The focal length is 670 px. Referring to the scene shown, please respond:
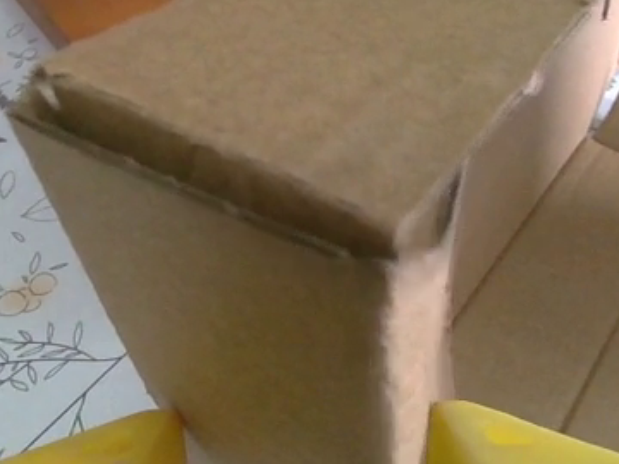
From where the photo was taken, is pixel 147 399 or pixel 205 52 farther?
pixel 147 399

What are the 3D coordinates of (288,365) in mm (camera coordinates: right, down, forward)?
(-2, 13, 67)

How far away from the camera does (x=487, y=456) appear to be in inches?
2.99

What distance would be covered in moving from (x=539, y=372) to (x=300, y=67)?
0.532 feet

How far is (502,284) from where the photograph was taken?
8.45 inches

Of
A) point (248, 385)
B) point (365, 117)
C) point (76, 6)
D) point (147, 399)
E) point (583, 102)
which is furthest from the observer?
point (76, 6)

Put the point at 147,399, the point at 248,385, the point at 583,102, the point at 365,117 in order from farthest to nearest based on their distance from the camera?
the point at 583,102 → the point at 147,399 → the point at 248,385 → the point at 365,117

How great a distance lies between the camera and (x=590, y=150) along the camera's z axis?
25.3 cm

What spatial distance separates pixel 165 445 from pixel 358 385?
3.4 centimetres

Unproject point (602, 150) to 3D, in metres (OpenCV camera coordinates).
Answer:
(0.111, -0.031, 0.254)

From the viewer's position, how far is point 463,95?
0.184 ft

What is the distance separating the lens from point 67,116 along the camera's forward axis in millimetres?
61

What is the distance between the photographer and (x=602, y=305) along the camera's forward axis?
0.21m

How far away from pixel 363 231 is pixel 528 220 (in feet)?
0.64

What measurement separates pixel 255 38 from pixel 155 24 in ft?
0.04

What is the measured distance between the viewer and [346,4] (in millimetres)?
67

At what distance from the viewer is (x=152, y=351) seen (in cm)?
8.4

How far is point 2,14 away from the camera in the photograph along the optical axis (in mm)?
289

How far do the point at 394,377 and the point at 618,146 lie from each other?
0.23 metres

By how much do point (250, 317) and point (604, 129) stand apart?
227 millimetres

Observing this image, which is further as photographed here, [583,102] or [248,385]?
[583,102]

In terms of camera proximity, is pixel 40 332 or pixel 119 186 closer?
pixel 119 186

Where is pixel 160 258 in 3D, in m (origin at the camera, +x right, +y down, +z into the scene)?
(-0.015, 0.003, 0.066)
